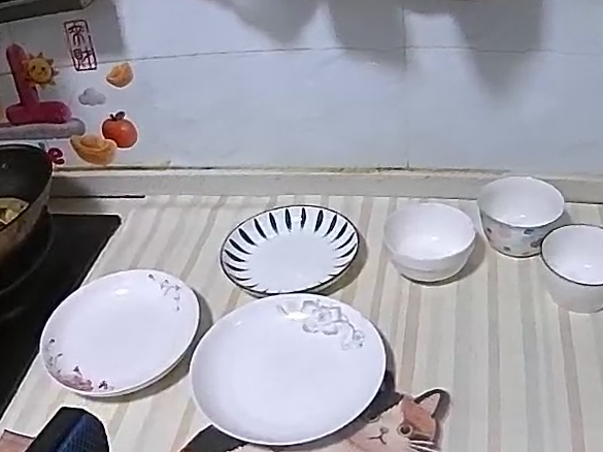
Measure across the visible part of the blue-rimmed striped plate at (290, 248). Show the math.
Actual size ≈ 19.3 cm
Opposite edges: (218, 255), (362, 244)
Apparent size = √((362 - 218)² + (255 - 244)²) = 144 px
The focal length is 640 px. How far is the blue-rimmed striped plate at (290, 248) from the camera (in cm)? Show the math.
Depth = focal length · actual size / apparent size = 640 · 19.3 / 144 = 85.8 cm
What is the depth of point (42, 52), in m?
0.862
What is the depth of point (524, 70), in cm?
80.9
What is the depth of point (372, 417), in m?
0.645
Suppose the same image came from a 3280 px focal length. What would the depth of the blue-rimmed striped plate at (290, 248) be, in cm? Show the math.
Depth = focal length · actual size / apparent size = 3280 · 19.3 / 144 = 439.6 cm
